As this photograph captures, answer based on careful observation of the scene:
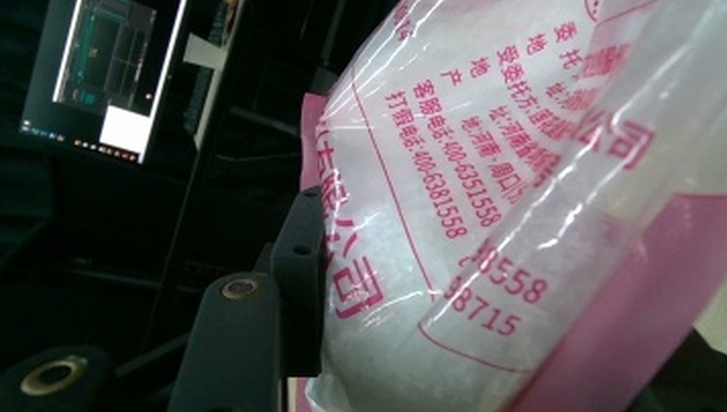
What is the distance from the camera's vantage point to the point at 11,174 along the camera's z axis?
1642 mm

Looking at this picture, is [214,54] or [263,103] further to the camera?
[263,103]

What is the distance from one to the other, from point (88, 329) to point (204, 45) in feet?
3.082

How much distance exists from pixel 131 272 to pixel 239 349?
1.884m

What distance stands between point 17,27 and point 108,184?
0.587 metres

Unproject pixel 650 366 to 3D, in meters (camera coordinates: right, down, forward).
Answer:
(0.035, 0.020, 0.052)

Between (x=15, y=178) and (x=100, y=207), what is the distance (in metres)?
0.317

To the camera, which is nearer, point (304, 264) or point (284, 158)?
point (304, 264)

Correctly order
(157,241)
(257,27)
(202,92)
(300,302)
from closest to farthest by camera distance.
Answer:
(300,302) < (257,27) < (202,92) < (157,241)

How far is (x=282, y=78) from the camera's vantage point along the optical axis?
1607mm

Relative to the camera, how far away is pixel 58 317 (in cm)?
136.4

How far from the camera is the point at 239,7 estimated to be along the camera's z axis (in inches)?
44.32

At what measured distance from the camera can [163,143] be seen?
1.577 metres

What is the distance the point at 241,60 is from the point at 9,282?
964mm

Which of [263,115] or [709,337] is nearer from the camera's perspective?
[709,337]

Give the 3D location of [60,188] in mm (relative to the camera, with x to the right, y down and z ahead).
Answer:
(-1075, -60, 1605)

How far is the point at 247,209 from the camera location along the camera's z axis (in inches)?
63.89

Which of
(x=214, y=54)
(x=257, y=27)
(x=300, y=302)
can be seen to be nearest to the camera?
(x=300, y=302)

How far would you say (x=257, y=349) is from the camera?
6.2 centimetres

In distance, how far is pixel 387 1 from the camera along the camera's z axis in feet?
3.645

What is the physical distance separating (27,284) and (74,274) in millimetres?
253

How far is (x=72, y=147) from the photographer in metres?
1.507

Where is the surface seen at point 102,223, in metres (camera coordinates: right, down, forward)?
(-0.967, 0.065, 1.673)
